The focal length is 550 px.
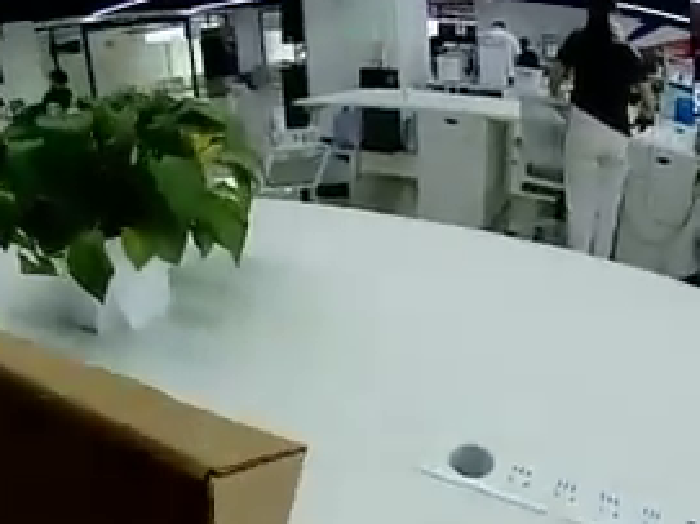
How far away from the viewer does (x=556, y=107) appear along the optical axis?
105.56 inches

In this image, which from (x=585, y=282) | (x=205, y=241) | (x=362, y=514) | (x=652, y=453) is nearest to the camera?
(x=362, y=514)

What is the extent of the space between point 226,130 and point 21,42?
20.632 ft

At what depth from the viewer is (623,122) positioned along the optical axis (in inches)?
90.75

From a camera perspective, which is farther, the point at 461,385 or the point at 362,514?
the point at 461,385

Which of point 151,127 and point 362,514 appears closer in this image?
point 362,514

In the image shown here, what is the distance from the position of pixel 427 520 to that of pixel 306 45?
5.638m

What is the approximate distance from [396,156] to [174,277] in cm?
383.8

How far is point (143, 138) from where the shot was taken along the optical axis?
55.3cm

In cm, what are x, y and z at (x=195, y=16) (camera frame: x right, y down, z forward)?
(-160.0, -295.7, 577.4)

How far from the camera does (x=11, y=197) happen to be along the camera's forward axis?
0.506m

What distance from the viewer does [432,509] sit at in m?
0.380

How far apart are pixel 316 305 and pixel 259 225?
0.342 meters

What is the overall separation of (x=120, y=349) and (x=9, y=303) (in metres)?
0.286

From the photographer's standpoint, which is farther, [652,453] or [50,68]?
[50,68]

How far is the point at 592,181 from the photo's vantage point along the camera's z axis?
245.9 centimetres

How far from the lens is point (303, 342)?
0.606m

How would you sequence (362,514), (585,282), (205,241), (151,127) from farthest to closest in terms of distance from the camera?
1. (585,282)
2. (205,241)
3. (151,127)
4. (362,514)

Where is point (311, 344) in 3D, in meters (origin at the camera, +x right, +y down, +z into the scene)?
(-0.043, 0.092, 0.601)

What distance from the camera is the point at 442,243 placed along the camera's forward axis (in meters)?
0.896

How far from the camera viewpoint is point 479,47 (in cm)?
497.9

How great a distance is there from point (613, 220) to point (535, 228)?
0.569 meters

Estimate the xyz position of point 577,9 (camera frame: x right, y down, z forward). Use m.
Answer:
(2.645, -2.900, 5.260)
